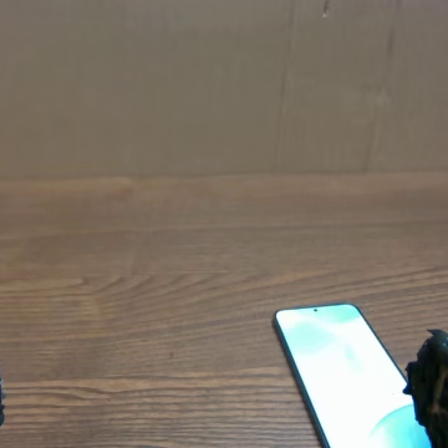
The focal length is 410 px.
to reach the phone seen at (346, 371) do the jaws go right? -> Yes.
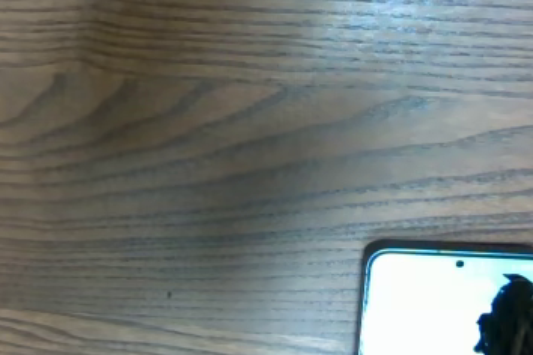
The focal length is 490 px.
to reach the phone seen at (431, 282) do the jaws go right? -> Yes.
